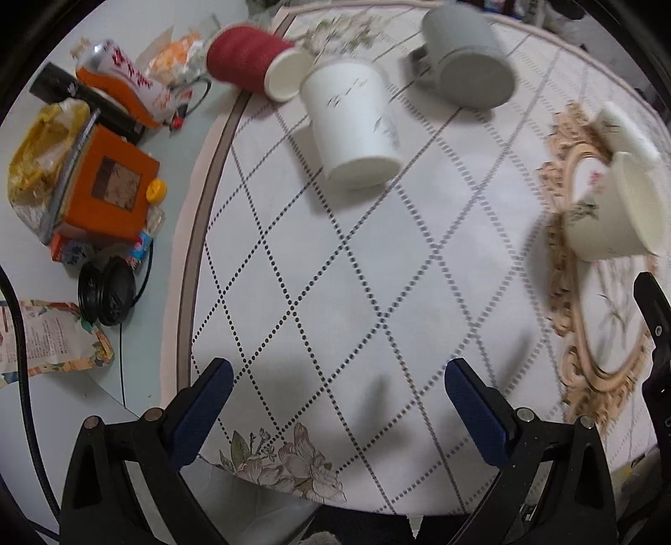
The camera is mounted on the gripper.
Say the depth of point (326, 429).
177 mm

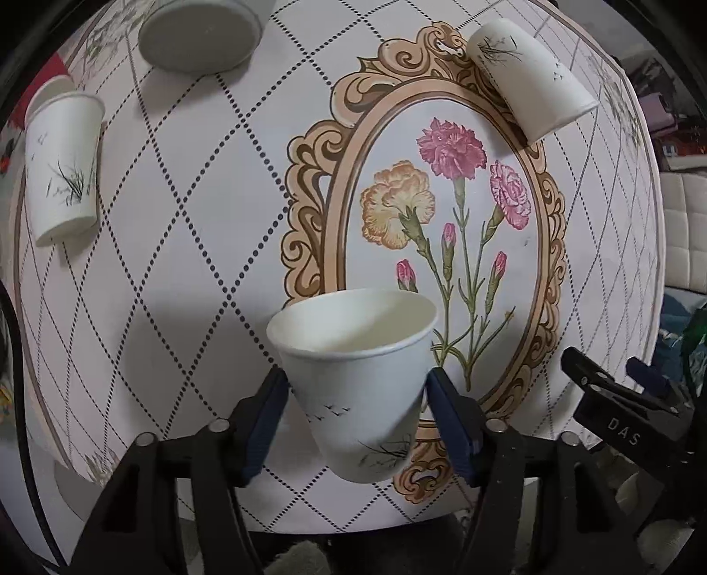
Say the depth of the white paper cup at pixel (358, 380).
86 mm

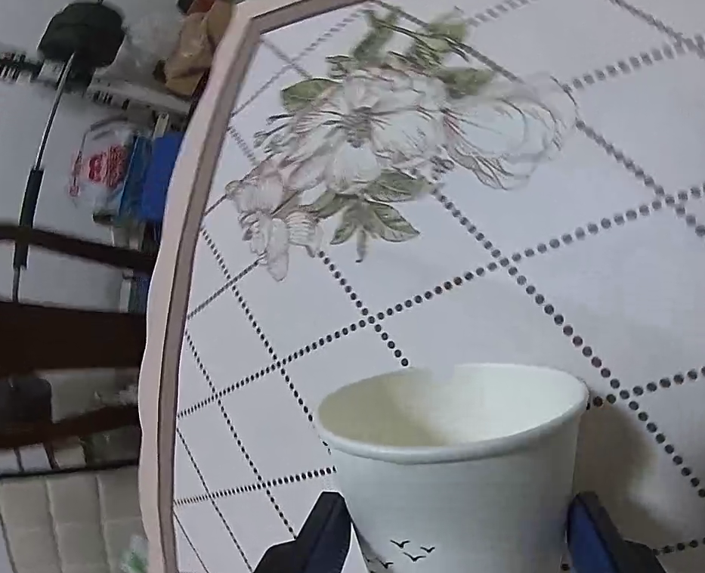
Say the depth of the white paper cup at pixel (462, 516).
82 mm

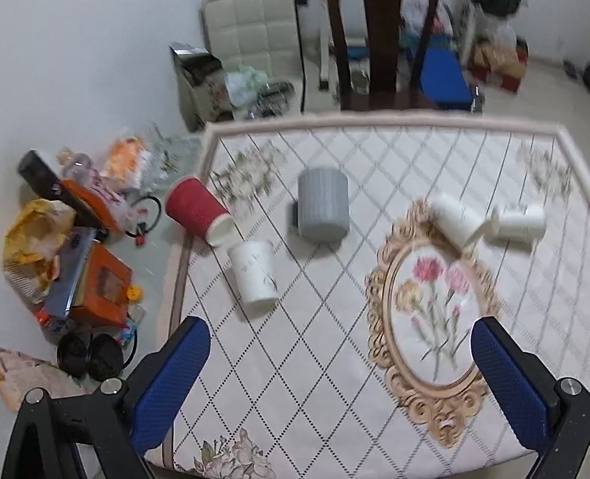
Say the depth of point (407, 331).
436 mm

